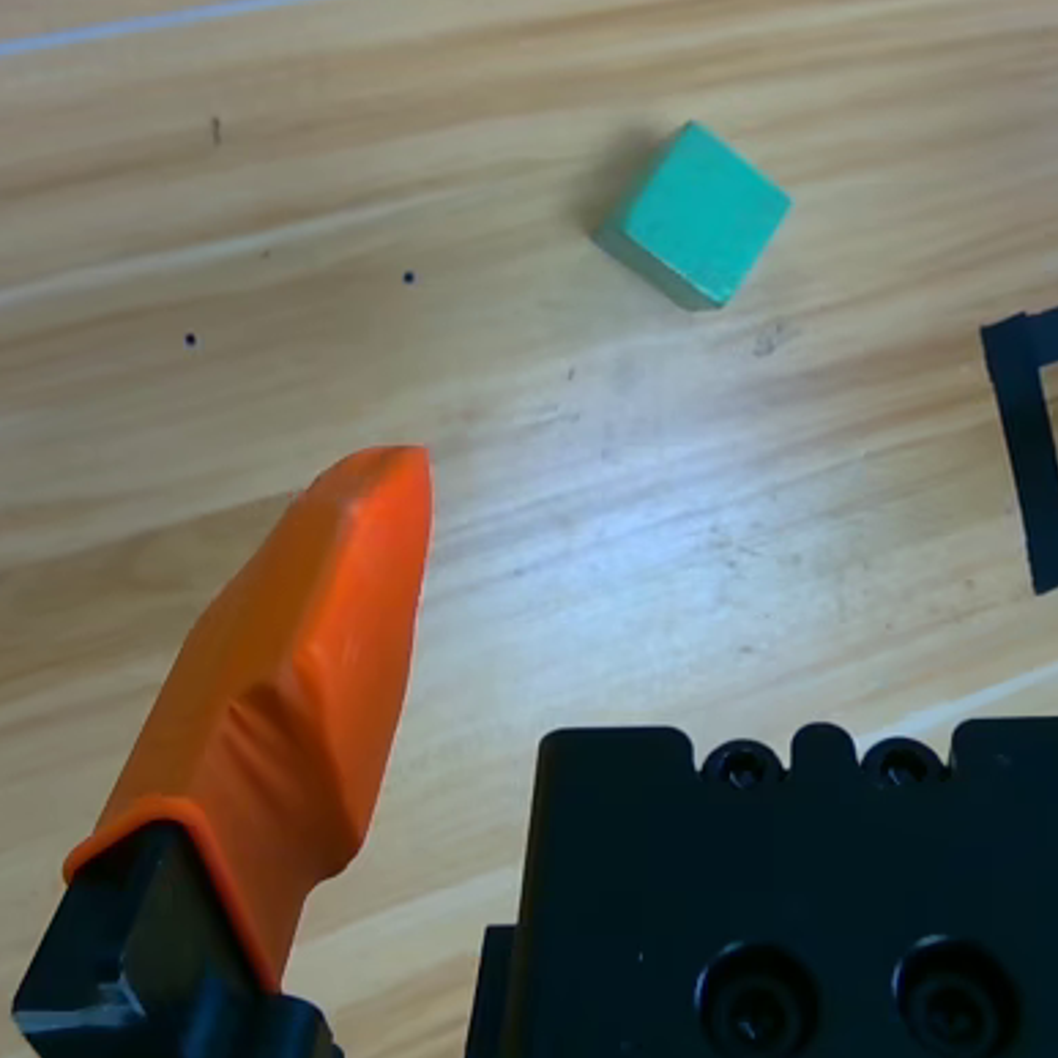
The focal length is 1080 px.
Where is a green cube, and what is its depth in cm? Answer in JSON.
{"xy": [695, 225], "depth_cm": 31.5}
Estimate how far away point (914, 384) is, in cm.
38.2
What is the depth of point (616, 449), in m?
0.35
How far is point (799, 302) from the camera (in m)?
0.37
